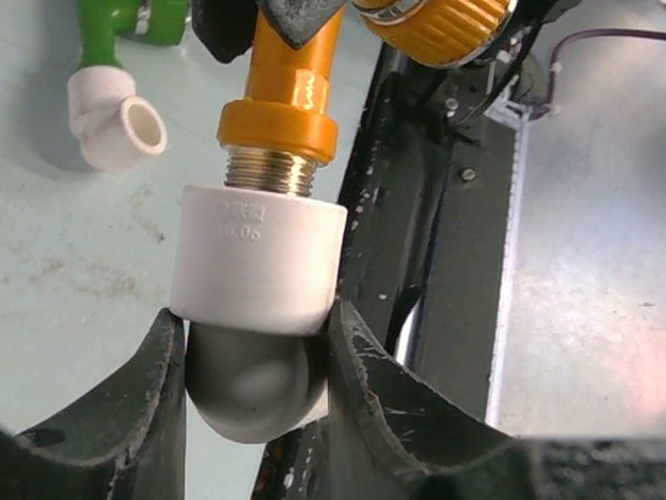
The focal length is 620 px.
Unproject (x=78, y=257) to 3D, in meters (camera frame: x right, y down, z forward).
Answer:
(-0.136, 0.004, 0.321)

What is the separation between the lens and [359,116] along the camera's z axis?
454mm

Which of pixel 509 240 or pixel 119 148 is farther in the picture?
pixel 509 240

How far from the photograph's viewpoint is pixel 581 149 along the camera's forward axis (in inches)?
21.90

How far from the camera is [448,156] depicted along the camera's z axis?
474 mm

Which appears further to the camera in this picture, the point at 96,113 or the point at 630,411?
the point at 630,411

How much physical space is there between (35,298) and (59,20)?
0.178 m

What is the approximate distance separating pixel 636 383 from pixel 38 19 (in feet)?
1.584

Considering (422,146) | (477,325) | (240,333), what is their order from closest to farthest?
(240,333)
(477,325)
(422,146)

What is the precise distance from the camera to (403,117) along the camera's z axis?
46.8 centimetres

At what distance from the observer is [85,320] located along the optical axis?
0.312 metres

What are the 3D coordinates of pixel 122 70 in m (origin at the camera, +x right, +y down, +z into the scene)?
(-0.123, -0.104, 0.348)

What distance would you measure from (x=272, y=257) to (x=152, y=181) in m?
0.256

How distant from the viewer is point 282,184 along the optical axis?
130mm

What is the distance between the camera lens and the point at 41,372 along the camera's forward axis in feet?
0.960

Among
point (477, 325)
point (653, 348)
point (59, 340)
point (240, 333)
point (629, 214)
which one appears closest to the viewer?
point (240, 333)

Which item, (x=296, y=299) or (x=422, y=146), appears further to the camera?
(x=422, y=146)

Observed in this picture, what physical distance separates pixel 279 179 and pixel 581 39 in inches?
23.03

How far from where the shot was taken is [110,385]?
0.089 m

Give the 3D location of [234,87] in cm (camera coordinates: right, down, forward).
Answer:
(-6.7, -10.9, 41.0)

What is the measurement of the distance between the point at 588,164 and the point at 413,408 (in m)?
0.525

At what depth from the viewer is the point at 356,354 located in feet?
0.345

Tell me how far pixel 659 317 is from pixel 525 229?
13.9cm
